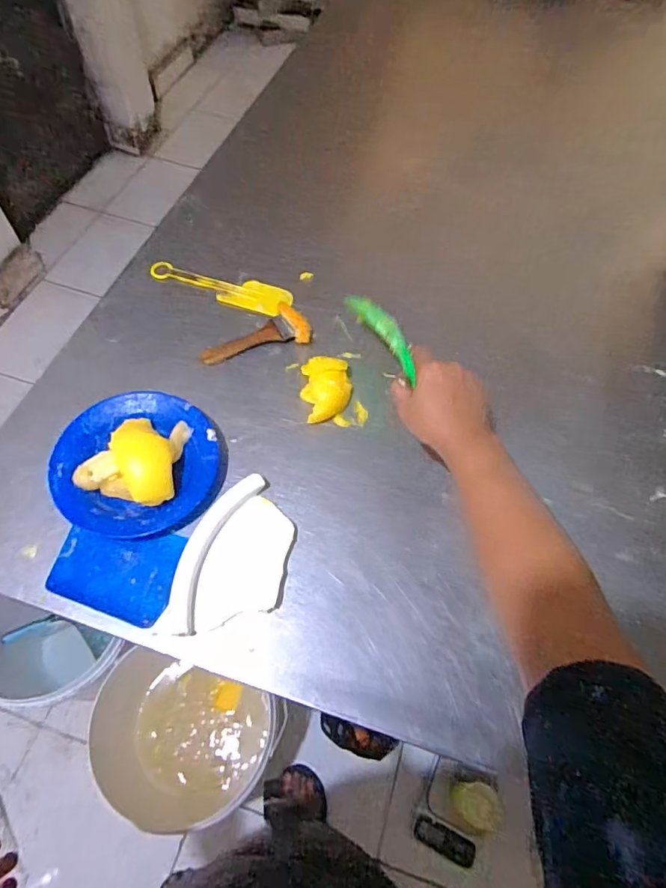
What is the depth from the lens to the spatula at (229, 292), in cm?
66.0
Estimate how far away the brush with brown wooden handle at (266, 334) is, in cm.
61.9
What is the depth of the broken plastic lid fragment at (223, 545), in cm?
48.4
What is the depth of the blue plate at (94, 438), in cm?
51.9
